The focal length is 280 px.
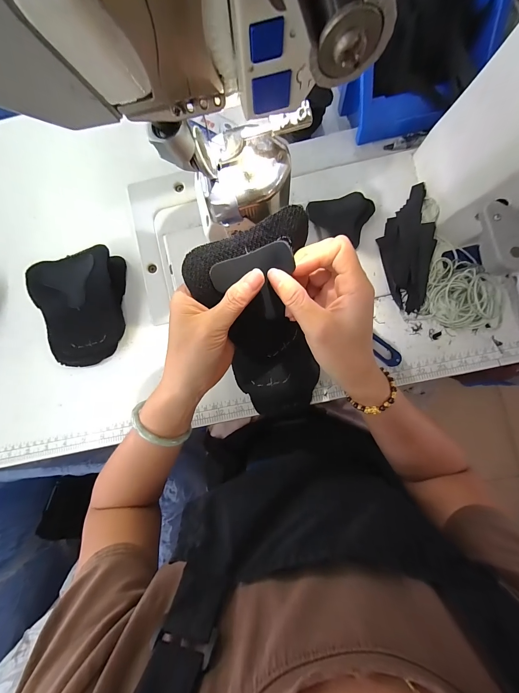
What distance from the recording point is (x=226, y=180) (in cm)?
18.9

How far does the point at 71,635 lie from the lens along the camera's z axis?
185mm

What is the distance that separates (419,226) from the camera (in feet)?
1.139

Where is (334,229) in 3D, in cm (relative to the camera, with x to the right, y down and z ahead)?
(9.5, -14.8, 34.9)

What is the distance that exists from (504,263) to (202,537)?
1.207 feet

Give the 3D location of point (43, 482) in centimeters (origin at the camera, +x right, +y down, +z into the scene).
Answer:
(-51.7, 32.6, 66.0)

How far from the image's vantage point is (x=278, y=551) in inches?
7.87

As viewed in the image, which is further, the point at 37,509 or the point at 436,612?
the point at 37,509

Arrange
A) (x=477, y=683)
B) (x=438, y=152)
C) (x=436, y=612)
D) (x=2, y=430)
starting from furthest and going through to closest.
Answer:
1. (x=2, y=430)
2. (x=438, y=152)
3. (x=436, y=612)
4. (x=477, y=683)

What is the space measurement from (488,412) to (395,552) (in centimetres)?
112.7

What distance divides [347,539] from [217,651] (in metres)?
0.105

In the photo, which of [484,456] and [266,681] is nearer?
[266,681]

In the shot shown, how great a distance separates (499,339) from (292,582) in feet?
1.180

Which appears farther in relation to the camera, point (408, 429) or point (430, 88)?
point (430, 88)

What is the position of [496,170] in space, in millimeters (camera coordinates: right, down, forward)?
(225, -167, 262)

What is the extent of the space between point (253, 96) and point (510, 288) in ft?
1.314

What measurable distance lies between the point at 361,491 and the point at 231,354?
17.6cm

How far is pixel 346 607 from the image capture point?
16.2 cm

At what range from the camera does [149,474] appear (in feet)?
1.011

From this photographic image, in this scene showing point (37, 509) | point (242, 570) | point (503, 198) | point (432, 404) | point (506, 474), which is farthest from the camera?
point (432, 404)

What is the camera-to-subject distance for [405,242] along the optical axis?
348mm

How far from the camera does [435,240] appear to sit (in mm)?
350

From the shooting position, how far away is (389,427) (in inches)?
10.91
